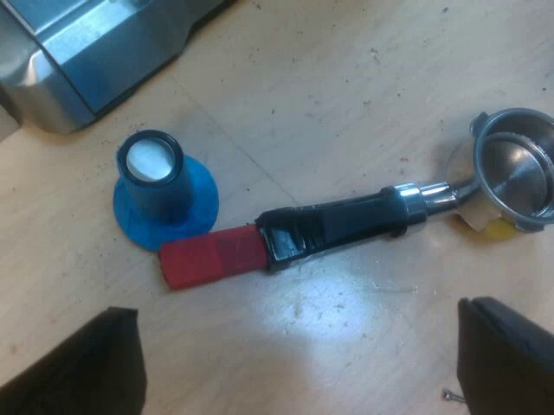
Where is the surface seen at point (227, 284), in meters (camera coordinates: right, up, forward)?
(-0.028, -0.031, 0.260)

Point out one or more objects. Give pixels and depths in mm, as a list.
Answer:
- metal holder (346, 226): 245 mm
- blue tamper (164, 192): 205 mm
- wooden table (346, 78): 291 mm

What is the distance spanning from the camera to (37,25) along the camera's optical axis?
21.9 cm

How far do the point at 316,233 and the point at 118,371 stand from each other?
0.148 metres

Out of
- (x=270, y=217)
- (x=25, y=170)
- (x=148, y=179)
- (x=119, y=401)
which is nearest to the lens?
(x=119, y=401)

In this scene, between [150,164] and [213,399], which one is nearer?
[150,164]

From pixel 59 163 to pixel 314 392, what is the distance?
16.9 cm

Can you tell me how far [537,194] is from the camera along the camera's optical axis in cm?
26.6

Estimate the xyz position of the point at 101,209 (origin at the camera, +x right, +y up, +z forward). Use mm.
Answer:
(-90, 6, 262)

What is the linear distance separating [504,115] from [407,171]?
0.055m

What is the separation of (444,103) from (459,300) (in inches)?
4.29

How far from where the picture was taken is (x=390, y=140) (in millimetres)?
286

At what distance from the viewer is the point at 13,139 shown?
0.869 feet

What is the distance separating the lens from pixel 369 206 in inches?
9.81

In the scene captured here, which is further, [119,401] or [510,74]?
[510,74]

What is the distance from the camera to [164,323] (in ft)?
0.829

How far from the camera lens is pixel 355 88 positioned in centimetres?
29.0

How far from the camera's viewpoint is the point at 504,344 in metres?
0.098
